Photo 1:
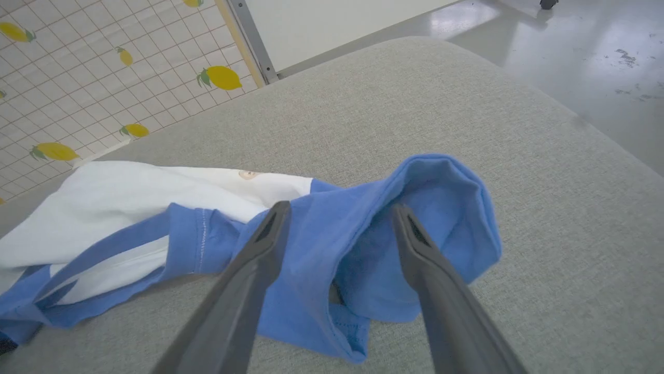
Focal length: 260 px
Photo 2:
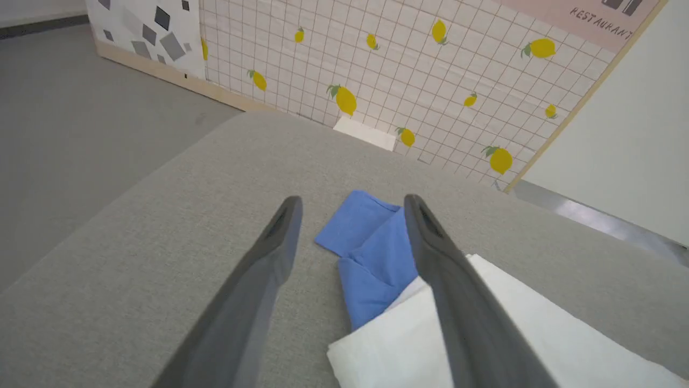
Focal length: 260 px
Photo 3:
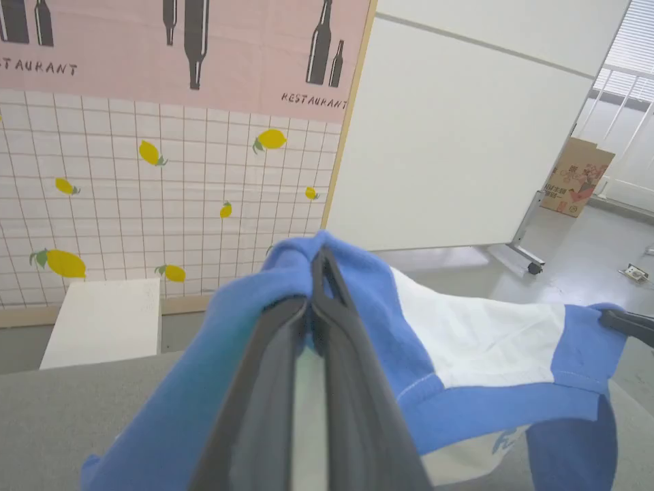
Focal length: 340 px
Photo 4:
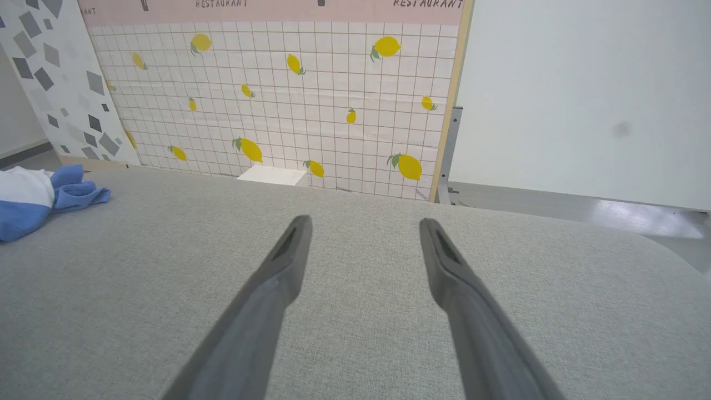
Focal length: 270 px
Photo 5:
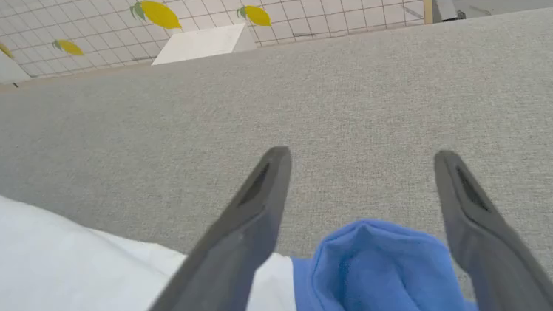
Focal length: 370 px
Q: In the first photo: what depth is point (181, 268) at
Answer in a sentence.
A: The estimated depth of point (181, 268) from the camera is 176 millimeters.
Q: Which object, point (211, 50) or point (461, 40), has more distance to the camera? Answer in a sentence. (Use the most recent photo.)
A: Ranking point (211, 50) and point (461, 40) by depth, the farther comes out as point (211, 50).
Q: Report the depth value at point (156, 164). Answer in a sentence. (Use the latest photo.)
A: The picture puts point (156, 164) at a depth of 335 millimeters.
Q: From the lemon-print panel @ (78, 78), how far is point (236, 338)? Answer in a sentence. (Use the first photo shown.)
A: The distance of the lemon-print panel @ (78, 78) from point (236, 338) is about 973 millimeters.
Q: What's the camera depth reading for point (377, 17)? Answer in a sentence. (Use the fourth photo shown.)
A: The camera is separated from point (377, 17) by 732 millimeters.
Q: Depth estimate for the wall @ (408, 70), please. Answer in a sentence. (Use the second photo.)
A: The distance between the camera and the wall @ (408, 70) comes out to 847 millimeters.
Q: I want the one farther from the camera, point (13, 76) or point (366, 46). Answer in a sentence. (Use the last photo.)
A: Looking at point (13, 76) and point (366, 46), the one further back is point (13, 76).
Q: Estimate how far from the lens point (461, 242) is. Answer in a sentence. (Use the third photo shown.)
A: Point (461, 242) appears at a camera distance of 1652 millimeters.
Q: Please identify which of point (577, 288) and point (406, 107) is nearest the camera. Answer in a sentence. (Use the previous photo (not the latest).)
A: Out of point (577, 288) and point (406, 107), closest to the camera is point (577, 288).
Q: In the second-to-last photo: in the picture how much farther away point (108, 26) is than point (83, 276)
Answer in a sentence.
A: Along the optical axis, point (108, 26) is offset behind point (83, 276) by 621 millimeters.
